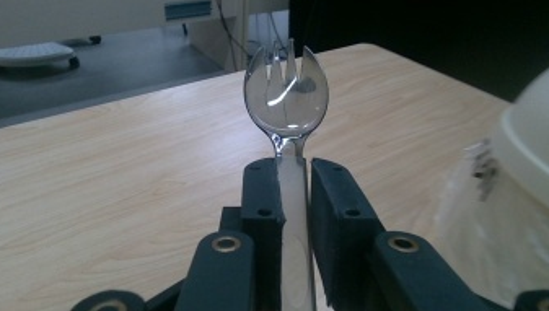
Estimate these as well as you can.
- Distance of the spork from the lens?
- 14.2 centimeters
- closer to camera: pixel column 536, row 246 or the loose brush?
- No loose brush in view
- Which sits closer to the camera, pixel column 474, row 17 or pixel column 276, row 139, in this frame?
- Pixel column 276, row 139
